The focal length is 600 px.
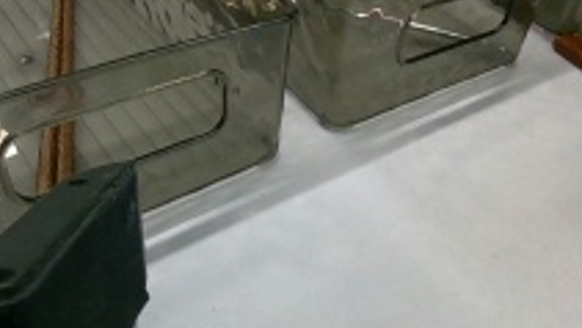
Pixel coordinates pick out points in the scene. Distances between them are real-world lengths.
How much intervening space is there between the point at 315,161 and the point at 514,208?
95mm

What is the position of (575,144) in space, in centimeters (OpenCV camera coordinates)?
(15.2, -1.0, 31.1)

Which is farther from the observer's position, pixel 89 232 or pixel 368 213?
pixel 368 213

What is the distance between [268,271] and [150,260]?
46 mm

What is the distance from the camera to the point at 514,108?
33.0 centimetres

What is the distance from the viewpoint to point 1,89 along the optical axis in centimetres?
30.3

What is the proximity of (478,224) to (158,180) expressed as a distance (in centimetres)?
13.9

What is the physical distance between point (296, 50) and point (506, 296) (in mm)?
152

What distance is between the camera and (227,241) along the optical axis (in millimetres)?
245

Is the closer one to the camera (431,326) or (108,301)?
(108,301)

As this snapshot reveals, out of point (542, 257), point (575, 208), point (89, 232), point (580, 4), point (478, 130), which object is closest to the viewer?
point (89, 232)

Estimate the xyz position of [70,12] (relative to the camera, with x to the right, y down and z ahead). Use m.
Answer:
(-0.129, -0.089, 0.355)

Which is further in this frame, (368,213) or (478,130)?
(478,130)

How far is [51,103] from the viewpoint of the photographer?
191 mm

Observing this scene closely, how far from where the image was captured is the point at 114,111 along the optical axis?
296 millimetres

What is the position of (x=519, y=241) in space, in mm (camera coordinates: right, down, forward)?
(100, 34, 258)

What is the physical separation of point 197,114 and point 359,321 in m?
0.135

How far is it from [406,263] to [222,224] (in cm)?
7.8

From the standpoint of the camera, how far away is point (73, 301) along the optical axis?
0.243 ft

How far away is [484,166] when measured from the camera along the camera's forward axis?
29.3 cm

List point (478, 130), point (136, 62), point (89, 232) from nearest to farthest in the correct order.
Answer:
point (89, 232), point (136, 62), point (478, 130)

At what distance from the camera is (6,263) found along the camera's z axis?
0.068m

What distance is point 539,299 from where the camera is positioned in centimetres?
23.6
